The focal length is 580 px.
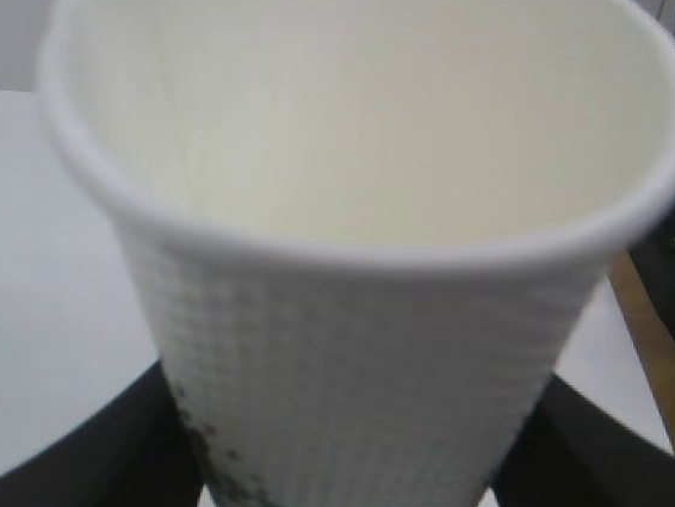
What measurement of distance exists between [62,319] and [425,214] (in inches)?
10.83

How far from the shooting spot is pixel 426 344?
0.205 feet

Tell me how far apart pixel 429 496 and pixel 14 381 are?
27.4 cm

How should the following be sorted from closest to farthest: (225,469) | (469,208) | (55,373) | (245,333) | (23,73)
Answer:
(245,333) → (225,469) → (469,208) → (55,373) → (23,73)

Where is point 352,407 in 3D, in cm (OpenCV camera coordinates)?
(0.2, 1.8, 7.0)

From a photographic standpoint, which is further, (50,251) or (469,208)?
(50,251)

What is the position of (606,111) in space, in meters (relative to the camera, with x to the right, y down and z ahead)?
(0.040, -0.021, 0.088)

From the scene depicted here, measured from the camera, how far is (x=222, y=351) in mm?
69

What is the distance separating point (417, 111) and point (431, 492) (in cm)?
6.9

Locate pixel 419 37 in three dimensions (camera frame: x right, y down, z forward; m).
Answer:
(0.015, -0.041, 0.109)

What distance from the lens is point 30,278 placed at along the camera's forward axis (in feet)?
1.18

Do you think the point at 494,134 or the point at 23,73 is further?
the point at 23,73

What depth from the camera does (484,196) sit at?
4.49 inches

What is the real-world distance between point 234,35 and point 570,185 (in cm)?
6.4

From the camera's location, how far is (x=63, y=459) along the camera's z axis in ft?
0.25

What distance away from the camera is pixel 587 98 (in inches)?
3.59

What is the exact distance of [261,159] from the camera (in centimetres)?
12.1

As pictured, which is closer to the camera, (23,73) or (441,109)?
(441,109)

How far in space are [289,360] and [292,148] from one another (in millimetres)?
67

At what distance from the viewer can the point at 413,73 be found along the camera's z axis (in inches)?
4.44

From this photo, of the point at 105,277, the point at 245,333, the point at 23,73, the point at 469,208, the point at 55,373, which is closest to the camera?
the point at 245,333

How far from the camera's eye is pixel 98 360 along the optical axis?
0.31 m

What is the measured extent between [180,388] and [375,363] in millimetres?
42
